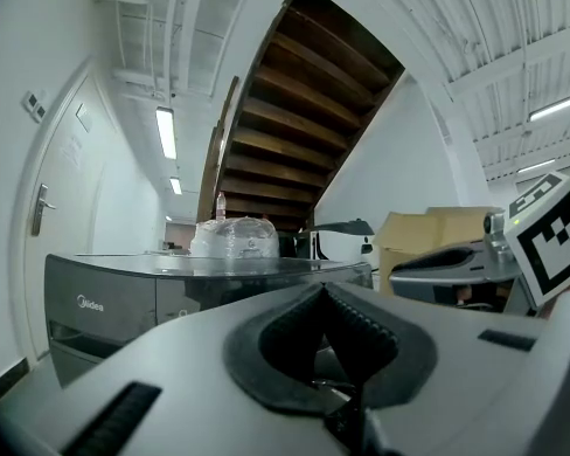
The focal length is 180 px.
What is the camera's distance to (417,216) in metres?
0.740

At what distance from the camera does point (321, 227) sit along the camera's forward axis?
142.6 centimetres

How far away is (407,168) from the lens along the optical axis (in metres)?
1.222

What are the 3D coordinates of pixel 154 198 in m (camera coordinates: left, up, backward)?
(3.029, 0.576, -3.716)

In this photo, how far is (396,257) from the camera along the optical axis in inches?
28.09

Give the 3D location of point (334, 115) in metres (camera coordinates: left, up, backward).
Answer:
(-0.428, 1.029, -1.355)

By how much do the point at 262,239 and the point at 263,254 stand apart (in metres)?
0.104

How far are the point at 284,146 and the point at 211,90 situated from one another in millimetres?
937

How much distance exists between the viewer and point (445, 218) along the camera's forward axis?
612 millimetres

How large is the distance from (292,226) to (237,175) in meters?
1.056

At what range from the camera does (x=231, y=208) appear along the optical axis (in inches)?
77.37

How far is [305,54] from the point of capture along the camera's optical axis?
926 millimetres

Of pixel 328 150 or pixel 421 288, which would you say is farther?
pixel 328 150

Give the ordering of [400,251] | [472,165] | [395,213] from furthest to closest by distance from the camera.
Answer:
[472,165] > [395,213] > [400,251]

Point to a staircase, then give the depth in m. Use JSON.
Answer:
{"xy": [296, 111], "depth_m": 1.368}

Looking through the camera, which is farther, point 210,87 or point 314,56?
point 210,87

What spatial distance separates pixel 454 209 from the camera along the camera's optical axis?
34.43 inches

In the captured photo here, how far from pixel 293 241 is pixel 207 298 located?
1.720 meters
